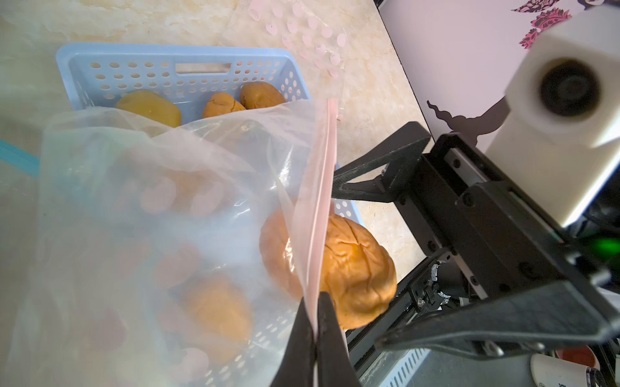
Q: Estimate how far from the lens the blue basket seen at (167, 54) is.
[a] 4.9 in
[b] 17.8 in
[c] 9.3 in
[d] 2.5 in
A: [c] 9.3 in
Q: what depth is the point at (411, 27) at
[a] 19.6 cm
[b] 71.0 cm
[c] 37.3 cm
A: [b] 71.0 cm
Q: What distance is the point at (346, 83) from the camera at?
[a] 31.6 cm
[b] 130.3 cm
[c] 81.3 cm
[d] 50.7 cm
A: [d] 50.7 cm
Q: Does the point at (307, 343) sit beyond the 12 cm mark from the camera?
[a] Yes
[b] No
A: [b] No
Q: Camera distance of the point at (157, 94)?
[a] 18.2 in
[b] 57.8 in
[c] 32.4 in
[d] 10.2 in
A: [d] 10.2 in
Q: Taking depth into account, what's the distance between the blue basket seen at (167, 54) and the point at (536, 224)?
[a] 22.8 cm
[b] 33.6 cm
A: [b] 33.6 cm
